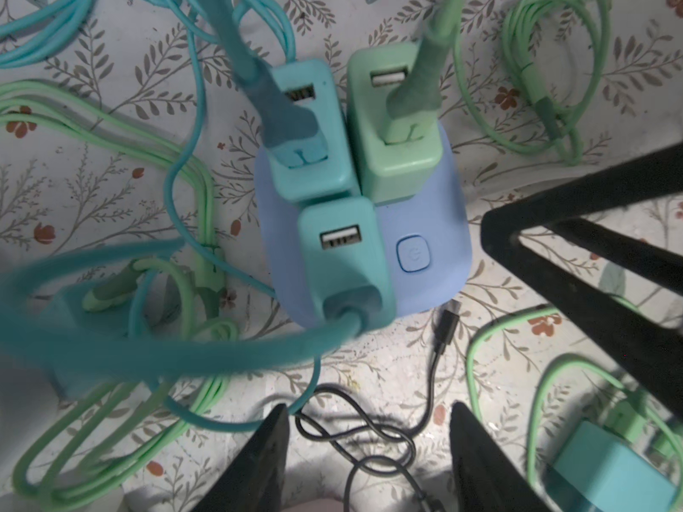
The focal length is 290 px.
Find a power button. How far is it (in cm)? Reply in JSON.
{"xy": [412, 248], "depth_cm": 13.6}
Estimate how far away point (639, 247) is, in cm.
11.9
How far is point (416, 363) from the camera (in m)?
0.166
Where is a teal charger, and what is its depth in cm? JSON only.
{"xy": [315, 182], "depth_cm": 8.9}
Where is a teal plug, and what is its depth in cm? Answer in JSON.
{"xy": [340, 237], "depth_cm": 9.0}
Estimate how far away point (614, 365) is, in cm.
17.0
